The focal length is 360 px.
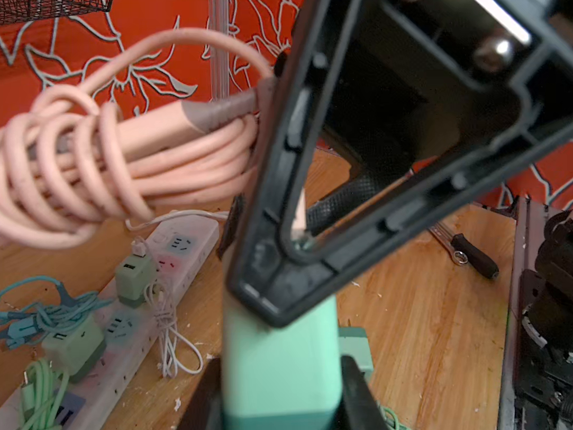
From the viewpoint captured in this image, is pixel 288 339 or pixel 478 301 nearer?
pixel 288 339

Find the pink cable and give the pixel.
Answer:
(30, 173)

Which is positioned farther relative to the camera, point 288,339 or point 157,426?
point 157,426

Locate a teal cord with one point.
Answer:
[30,312]

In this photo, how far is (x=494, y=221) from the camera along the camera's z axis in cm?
62.6

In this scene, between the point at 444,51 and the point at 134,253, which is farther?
the point at 134,253

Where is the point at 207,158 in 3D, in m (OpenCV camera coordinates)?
(-0.025, -0.018, 0.113)

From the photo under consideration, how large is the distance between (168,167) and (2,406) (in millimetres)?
345

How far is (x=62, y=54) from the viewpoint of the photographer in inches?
22.88

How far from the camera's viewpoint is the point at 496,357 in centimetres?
43.4

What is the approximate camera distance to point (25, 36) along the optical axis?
1.727ft

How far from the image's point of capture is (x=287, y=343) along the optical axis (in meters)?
0.082

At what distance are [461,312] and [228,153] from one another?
0.458m

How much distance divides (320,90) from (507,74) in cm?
3.8

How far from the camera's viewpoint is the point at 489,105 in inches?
3.01

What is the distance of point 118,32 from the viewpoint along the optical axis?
652mm

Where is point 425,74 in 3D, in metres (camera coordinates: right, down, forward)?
(0.032, -0.031, 0.080)

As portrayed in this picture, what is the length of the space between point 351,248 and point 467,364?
1.389 ft

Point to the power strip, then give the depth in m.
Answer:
(118, 373), 0.357 m

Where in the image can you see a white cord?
(169, 339)

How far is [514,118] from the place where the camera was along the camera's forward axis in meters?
0.072
